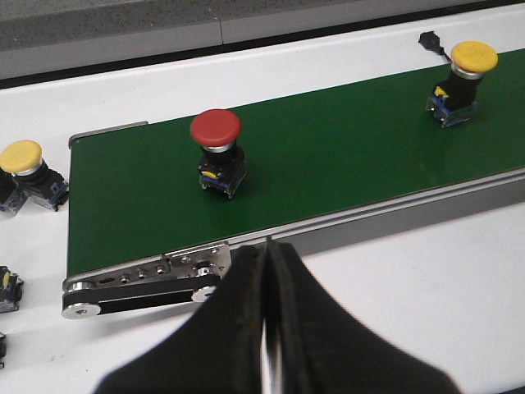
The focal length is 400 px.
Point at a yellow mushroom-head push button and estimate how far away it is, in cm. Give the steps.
Position in the image: (41, 182)
Endpoints: (9, 145), (64, 202)
Apparent size = √((64 - 9)² + (202 - 145)²) = 79 px
True size ≈ 7.8 cm
Depth = focal length × true size / apparent size = 400 × 7.8 / 79 = 39.5 cm
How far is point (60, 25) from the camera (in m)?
0.495
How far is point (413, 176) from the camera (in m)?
0.359
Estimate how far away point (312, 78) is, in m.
0.543
